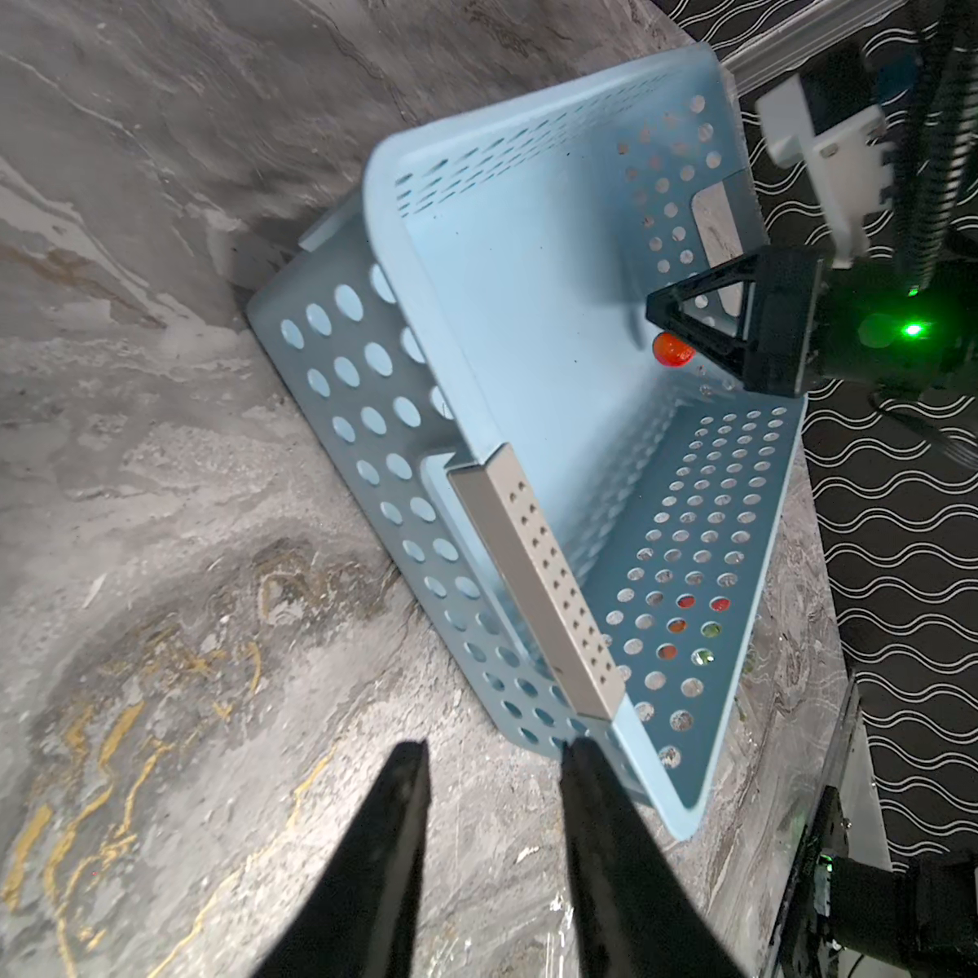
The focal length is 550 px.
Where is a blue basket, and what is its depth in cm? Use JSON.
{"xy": [652, 453], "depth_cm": 36.2}
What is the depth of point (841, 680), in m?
0.68
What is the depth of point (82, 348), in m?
0.14
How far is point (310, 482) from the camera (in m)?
0.18
